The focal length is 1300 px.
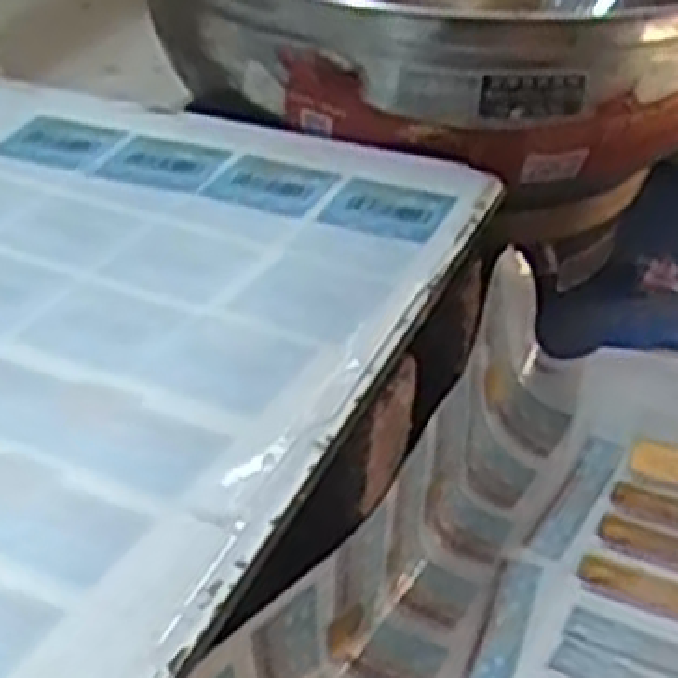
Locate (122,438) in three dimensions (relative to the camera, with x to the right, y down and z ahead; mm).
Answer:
(-68, 31, 404)

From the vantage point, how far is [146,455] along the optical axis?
1.301 ft

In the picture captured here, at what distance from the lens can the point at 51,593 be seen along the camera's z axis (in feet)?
1.152

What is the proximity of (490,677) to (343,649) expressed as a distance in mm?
59

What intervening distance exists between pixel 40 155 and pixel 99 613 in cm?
28.1

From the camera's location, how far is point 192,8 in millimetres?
605

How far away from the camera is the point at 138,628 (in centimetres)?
33.9

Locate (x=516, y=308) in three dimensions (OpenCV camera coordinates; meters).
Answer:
(0.086, -0.015, 0.633)

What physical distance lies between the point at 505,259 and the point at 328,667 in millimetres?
218

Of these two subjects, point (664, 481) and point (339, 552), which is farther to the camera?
point (664, 481)

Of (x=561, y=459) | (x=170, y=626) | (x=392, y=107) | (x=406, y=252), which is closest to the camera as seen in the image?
(x=170, y=626)

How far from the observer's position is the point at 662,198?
813 mm

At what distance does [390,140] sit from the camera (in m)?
0.568

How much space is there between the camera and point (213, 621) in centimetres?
34.7

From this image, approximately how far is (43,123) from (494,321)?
22.4 centimetres

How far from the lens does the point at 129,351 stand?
0.443 meters

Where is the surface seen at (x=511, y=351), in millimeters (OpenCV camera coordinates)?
(84, 6, 634)

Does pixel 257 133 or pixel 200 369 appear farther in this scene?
pixel 257 133

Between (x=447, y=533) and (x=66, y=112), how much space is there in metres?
0.260

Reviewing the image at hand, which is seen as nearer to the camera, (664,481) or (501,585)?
(501,585)

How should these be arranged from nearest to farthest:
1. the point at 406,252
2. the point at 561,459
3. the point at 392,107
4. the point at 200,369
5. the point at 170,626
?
the point at 170,626, the point at 200,369, the point at 406,252, the point at 392,107, the point at 561,459

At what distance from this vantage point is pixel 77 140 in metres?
0.579

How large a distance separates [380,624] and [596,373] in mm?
194
